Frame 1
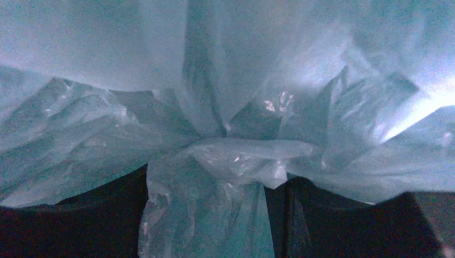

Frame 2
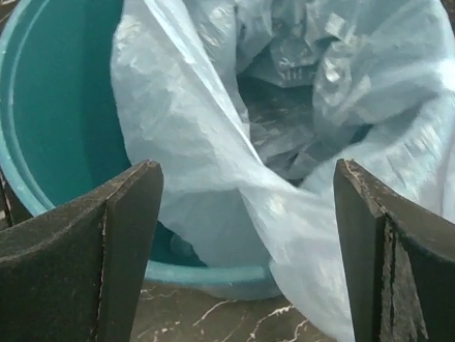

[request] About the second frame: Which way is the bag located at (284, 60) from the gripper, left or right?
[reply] Right.
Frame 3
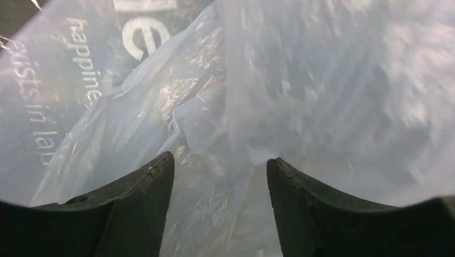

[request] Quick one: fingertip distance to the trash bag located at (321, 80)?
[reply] 10 cm in a straight line.
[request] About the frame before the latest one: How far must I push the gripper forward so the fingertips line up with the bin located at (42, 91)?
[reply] 10 cm ahead.
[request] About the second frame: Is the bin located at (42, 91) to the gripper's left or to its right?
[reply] Left.
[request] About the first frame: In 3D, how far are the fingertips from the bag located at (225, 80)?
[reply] About 5 cm straight-line.
